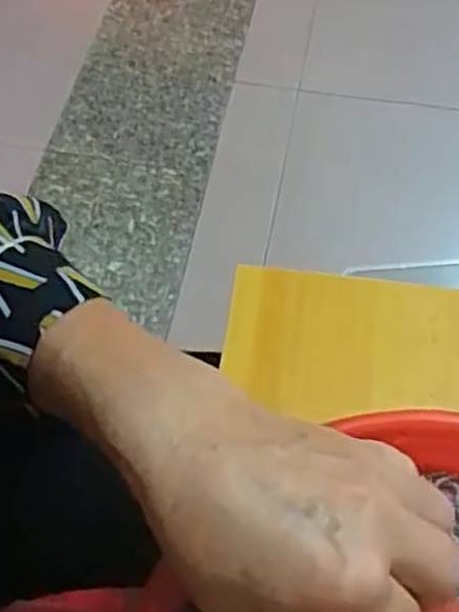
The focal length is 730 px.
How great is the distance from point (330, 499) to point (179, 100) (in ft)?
2.98

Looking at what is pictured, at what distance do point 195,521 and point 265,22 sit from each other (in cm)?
167.4

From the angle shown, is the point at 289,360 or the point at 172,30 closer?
the point at 289,360

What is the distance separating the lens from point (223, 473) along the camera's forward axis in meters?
0.26

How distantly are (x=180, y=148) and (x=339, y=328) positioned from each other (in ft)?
2.33

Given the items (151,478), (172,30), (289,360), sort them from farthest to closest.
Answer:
1. (172,30)
2. (289,360)
3. (151,478)

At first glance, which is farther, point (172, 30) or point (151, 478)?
point (172, 30)

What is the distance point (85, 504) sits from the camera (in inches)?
19.07

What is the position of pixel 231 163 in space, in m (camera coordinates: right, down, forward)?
(0.004, -0.240, 1.195)

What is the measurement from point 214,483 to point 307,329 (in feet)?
0.50

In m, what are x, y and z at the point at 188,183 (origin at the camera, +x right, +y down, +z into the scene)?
(-0.059, -0.175, 1.020)

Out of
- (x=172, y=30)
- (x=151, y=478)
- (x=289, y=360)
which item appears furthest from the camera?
(x=172, y=30)

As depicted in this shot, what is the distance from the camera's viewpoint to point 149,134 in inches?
41.57

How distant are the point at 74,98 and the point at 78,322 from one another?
87.3 centimetres

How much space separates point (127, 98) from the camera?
1.09 meters

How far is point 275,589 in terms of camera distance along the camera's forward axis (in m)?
0.25

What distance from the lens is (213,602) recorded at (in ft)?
0.88

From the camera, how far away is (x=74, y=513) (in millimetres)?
484

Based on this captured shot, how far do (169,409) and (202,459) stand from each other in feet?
0.07

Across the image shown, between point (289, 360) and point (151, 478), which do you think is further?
point (289, 360)

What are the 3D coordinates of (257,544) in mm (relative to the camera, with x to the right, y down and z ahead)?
(9, 72, 253)

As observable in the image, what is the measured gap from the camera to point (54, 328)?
29.8 cm

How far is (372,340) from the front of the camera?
15.41 inches
